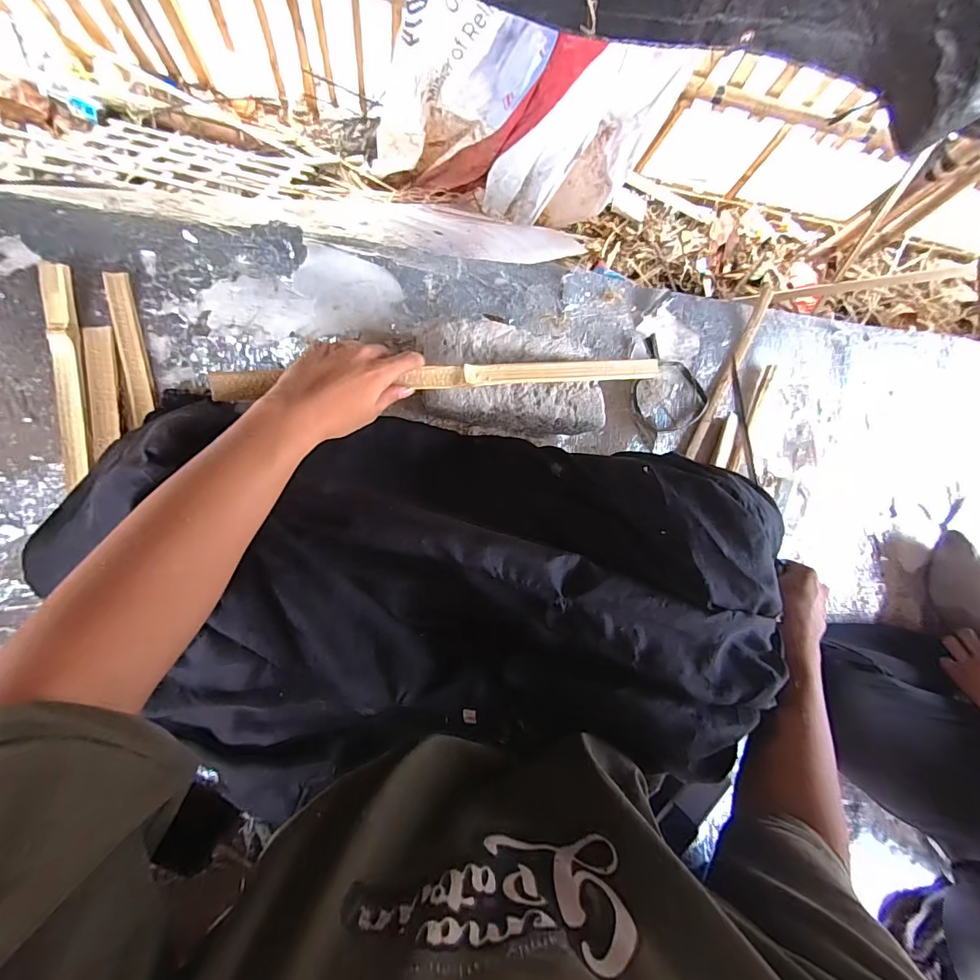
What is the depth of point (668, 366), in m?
0.668
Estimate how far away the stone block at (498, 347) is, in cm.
58.4
